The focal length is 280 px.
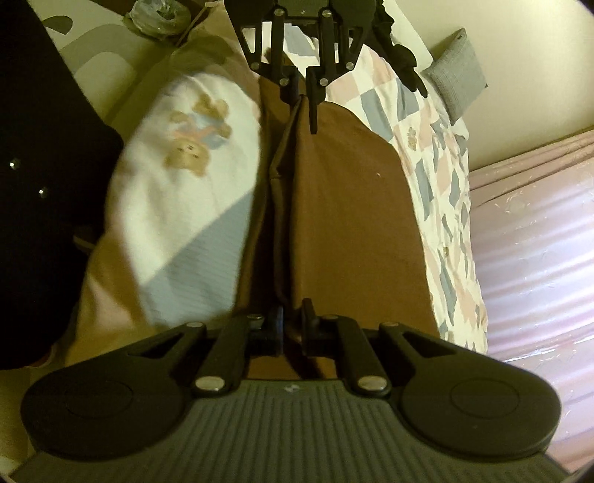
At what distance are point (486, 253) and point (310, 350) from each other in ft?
6.83

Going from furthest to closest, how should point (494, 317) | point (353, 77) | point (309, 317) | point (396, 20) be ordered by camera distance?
point (494, 317), point (396, 20), point (353, 77), point (309, 317)

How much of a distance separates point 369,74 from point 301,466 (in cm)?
71.5

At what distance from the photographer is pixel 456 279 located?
764 mm

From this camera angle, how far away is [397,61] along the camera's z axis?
65.1 centimetres

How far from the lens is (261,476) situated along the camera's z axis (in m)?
0.03

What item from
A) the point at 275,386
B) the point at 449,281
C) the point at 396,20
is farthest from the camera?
the point at 396,20

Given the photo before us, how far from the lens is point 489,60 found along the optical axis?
3.370 ft

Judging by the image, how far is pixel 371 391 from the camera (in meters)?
0.05

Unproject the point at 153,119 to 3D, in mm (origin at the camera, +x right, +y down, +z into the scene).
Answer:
(-101, -87, 164)

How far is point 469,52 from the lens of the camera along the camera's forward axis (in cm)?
96.3

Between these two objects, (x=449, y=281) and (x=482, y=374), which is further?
(x=449, y=281)

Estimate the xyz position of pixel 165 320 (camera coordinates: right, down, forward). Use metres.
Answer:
(-0.070, 0.041, 0.133)

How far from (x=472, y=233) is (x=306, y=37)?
1.90m

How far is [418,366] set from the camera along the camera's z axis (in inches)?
2.38

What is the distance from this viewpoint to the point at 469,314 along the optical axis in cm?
86.8

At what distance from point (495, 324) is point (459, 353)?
2.00 m

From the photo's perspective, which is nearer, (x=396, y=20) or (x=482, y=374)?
(x=482, y=374)

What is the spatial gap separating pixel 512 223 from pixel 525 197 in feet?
0.74

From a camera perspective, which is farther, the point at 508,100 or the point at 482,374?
the point at 508,100

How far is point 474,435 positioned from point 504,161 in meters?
2.37

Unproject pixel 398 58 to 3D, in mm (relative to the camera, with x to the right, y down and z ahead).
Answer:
(306, -545, 650)

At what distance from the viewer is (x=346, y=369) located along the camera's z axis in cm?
6.4
